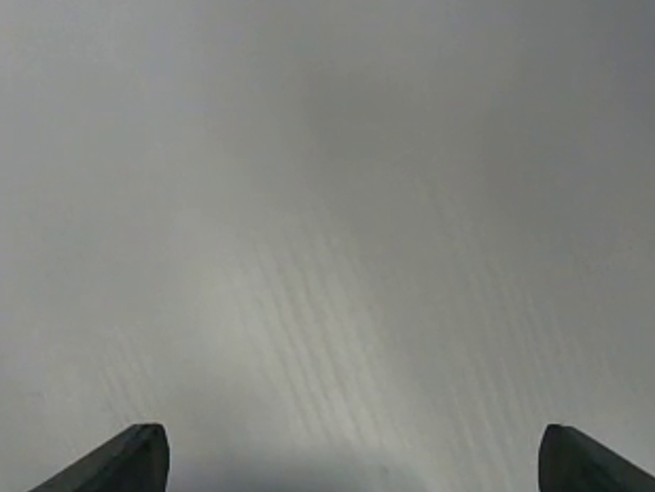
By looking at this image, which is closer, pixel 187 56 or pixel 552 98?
pixel 552 98

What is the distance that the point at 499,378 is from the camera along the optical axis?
0.25m

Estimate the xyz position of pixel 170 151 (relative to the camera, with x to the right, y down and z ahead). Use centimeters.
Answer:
(-4.8, -2.8, 26.3)

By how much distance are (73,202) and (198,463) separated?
0.10 m

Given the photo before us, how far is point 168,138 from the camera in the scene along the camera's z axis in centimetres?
26.2

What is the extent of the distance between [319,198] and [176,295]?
2.32 inches

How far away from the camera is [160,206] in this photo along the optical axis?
267 mm

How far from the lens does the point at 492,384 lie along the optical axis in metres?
0.25

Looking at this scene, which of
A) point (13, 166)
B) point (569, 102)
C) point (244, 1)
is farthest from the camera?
point (13, 166)

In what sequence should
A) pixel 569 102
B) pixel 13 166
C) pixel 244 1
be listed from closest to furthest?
pixel 569 102, pixel 244 1, pixel 13 166

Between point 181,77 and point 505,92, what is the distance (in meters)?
0.10

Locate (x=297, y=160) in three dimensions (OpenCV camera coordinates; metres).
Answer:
(-0.009, -0.025, 0.251)

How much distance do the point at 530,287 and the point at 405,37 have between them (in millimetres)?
78

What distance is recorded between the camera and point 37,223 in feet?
0.92

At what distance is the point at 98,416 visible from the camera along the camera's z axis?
0.29 metres

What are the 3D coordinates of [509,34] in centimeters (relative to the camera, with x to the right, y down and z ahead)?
(4.9, -5.6, 22.8)

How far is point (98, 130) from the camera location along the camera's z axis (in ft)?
0.88

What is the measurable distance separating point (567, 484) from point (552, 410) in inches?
4.66

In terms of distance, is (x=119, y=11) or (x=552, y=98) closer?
(x=552, y=98)

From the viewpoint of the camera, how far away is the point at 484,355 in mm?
246

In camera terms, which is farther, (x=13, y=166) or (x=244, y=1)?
(x=13, y=166)

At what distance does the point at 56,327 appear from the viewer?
0.29m

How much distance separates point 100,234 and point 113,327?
0.03 m
